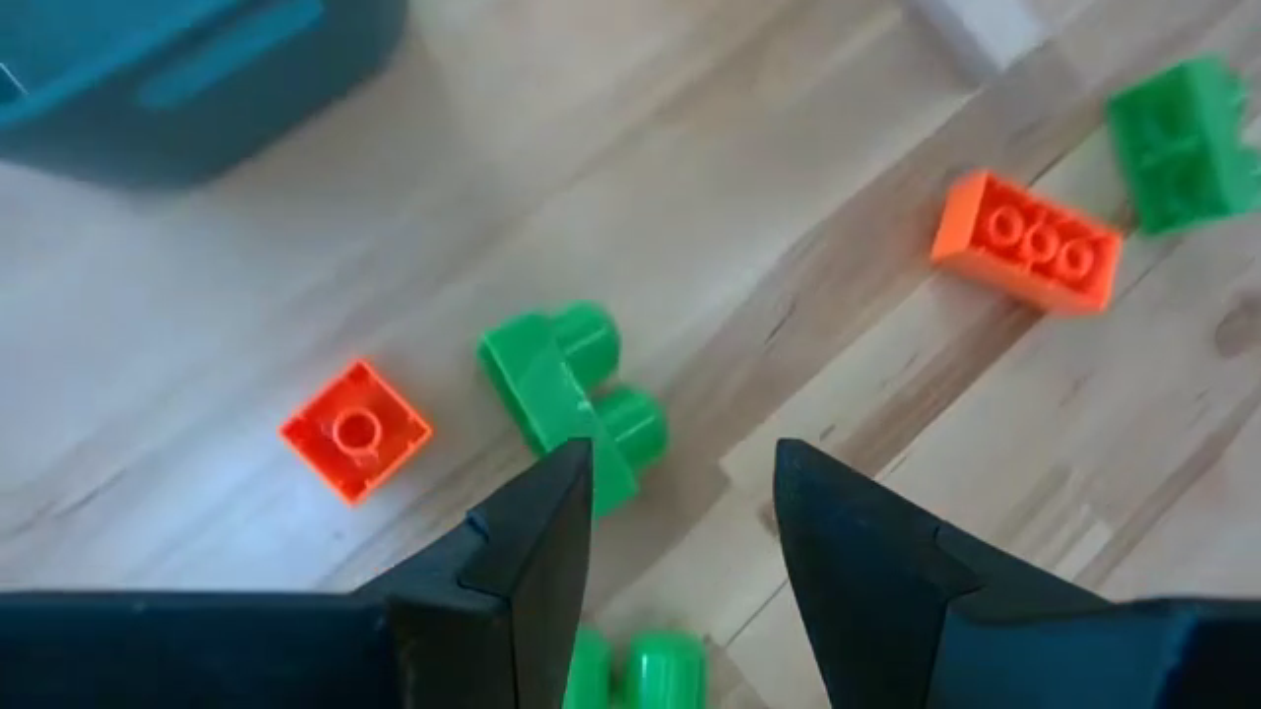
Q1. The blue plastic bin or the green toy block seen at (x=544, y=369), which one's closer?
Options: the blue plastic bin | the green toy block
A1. the blue plastic bin

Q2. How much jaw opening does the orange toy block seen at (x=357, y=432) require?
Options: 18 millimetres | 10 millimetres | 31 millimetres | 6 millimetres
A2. 31 millimetres

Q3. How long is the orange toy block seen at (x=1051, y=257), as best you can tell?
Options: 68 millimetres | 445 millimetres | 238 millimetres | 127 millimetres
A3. 68 millimetres

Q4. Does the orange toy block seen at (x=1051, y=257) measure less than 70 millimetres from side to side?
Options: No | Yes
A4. Yes

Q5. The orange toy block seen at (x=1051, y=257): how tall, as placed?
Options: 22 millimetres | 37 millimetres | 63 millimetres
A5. 22 millimetres

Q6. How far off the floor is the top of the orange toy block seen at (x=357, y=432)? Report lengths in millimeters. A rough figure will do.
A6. 20 millimetres.

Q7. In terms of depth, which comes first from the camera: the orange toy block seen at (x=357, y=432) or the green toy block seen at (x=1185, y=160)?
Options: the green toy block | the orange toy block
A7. the orange toy block

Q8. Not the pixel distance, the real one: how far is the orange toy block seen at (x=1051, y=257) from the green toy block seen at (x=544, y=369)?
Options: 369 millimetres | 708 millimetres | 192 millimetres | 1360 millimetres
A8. 192 millimetres

